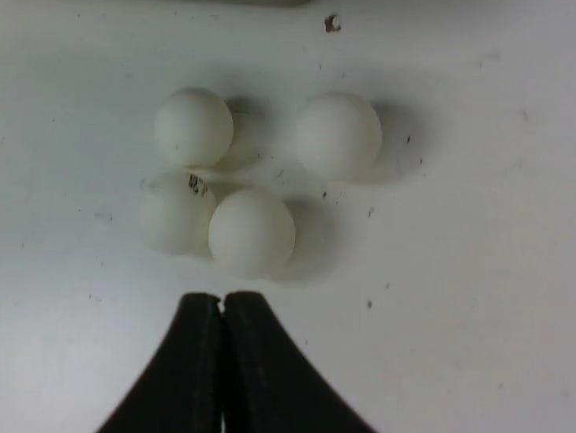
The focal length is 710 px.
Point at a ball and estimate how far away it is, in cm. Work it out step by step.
Location: (250, 234)
Edges: (224, 198), (277, 268)
Size in the image = √((277 - 224)² + (268 - 198)²) = 88 px
Physical size ≈ 4.0 cm
Distance from the camera = focal length · physical size / size in the image = 710 · 4.0 / 88 = 32.3 cm
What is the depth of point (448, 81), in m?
0.337
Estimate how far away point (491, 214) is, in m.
0.314
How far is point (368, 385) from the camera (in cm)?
31.5
